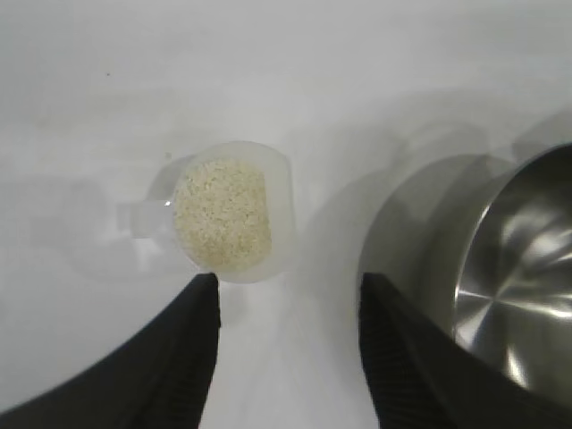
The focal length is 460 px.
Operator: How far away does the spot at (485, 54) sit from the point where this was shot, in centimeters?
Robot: Approximately 38.3 cm.
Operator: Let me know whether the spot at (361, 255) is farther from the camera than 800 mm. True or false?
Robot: false
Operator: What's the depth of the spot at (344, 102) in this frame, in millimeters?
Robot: The depth is 334 mm.
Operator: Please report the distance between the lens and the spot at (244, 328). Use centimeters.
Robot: Estimated at 29.2 cm.
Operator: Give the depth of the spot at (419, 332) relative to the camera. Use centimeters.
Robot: About 9.1 cm.
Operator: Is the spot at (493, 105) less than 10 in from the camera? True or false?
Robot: false
